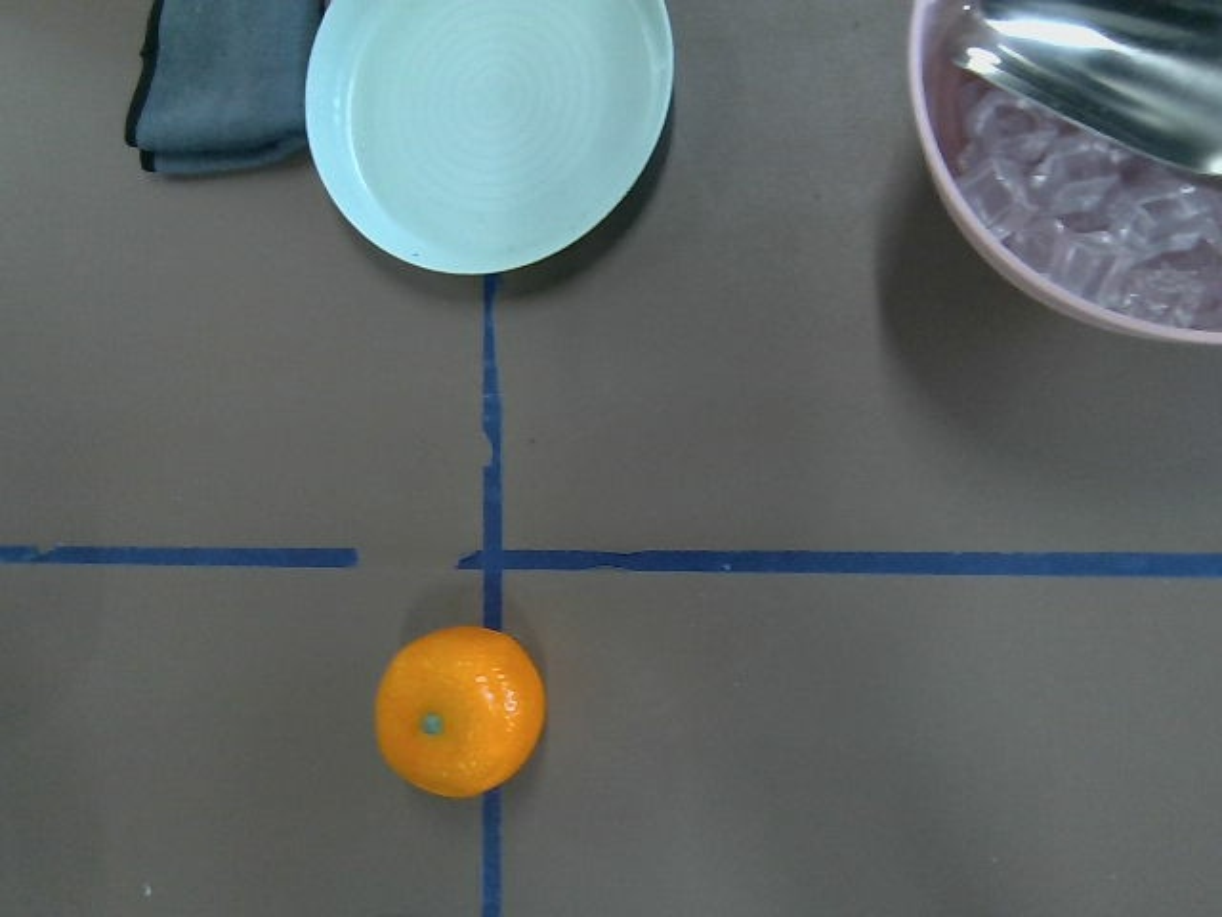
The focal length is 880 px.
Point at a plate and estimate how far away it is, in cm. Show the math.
Pixel: (482, 128)
Edges: (310, 137), (657, 137)
Size in pixels = 657 - 310 = 347 px
Real size ≈ 17.6 cm
Depth = focal length * real size / size in pixels = 880 * 17.6 / 347 = 44.6 cm
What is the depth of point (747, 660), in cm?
40.2
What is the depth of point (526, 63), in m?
0.438
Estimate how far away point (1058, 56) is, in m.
0.327
